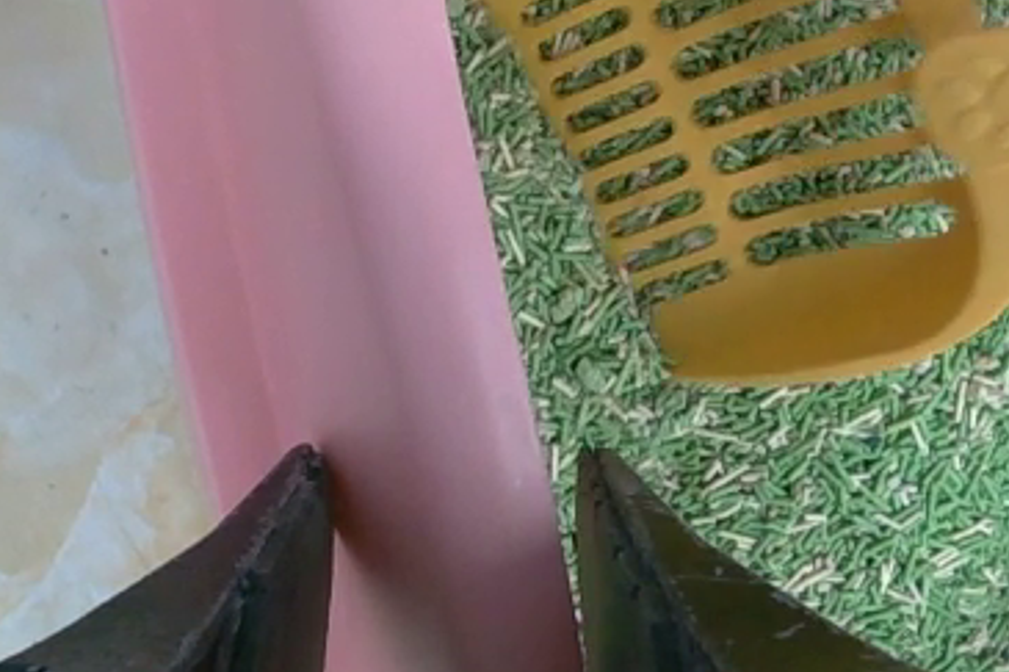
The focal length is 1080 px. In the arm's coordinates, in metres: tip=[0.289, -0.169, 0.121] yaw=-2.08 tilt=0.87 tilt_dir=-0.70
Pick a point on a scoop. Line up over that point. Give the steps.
Scoop: at (772, 117)
Going straight down, the gripper lands at: (460, 477)
Offset right in the image ≈ 0.081 m
Offset up in the image ≈ 0.064 m
Image right, in the arm's axes = (cos(yaw), sin(yaw)) = (cos(-2.08), sin(-2.08)) = (-0.487, -0.873)
Image up, in the arm's axes = (-sin(yaw), cos(yaw)) = (0.873, -0.487)
Move = offset right * image right + offset up * image up = 0.081 * (-0.487, -0.873) + 0.064 * (0.873, -0.487) = (0.016, -0.102) m
New position = tip + move = (0.289, -0.169) + (0.016, -0.102) = (0.305, -0.271) m
Distance to move = sqrt(0.016^2 + (-0.102)^2) = 0.103 m
Lined up before the move (within 0.02 m)? 0.103 >= 0.02, so no
